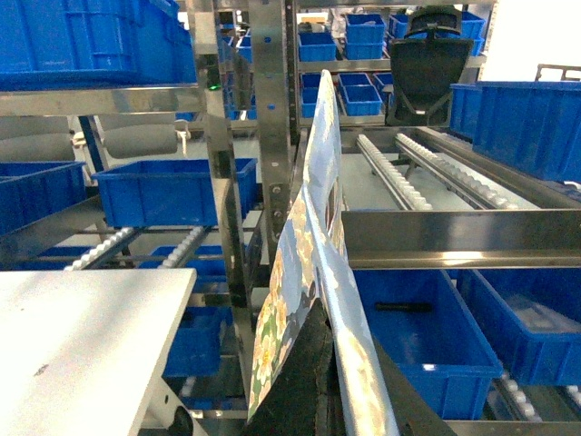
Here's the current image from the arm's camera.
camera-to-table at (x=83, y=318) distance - 61.7 cm
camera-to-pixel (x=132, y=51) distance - 56.0 cm
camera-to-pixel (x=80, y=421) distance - 45.1 cm
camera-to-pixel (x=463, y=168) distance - 104.6 cm
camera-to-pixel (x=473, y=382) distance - 79.3 cm
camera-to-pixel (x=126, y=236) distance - 109.1 cm
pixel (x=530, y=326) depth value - 105.2 cm
